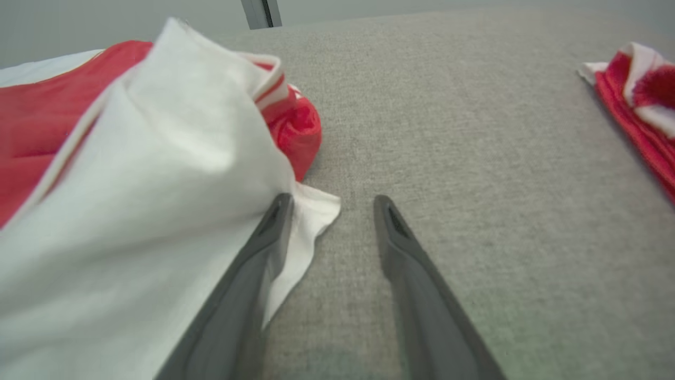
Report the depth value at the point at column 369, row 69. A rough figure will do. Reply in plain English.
It's 16 cm away.
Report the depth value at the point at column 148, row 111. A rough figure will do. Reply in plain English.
It's 7 cm away.
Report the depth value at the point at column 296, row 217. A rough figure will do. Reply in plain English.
It's 10 cm away.
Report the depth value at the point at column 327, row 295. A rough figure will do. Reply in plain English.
It's 8 cm away.
